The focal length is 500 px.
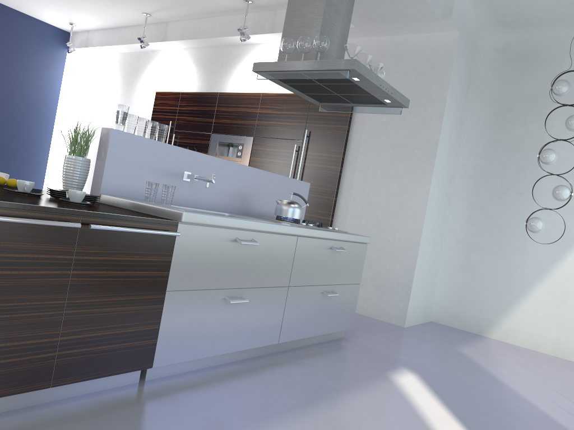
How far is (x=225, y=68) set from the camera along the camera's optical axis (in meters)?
7.19

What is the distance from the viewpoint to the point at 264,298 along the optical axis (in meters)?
3.22

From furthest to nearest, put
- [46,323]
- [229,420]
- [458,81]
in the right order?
[458,81] → [229,420] → [46,323]

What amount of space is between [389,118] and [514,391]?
10.3 feet

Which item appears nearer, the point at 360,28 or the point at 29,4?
the point at 360,28

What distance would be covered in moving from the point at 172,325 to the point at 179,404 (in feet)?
1.33

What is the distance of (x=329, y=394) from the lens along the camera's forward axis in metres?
2.89

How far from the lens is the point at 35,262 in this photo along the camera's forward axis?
196 cm

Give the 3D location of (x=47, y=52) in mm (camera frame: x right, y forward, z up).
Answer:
(-4262, 8862, 2893)

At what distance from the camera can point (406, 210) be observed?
213 inches

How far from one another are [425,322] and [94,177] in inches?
167

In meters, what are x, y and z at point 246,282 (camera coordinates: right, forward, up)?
(-0.25, 3.05, -0.41)

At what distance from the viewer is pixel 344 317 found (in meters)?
4.18

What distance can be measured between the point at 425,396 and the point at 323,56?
263 cm

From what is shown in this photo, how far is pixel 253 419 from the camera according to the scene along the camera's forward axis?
2363 mm

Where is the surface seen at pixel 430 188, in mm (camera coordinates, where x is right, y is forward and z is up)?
(1531, 5292, 283)

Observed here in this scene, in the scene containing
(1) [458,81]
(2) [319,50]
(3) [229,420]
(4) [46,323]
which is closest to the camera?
(4) [46,323]

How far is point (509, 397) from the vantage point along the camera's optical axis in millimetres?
3475

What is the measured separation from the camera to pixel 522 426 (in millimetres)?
2929

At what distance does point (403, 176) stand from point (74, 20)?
20.7 ft

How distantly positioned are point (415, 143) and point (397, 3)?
4.75 feet

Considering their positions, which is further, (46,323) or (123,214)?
(123,214)
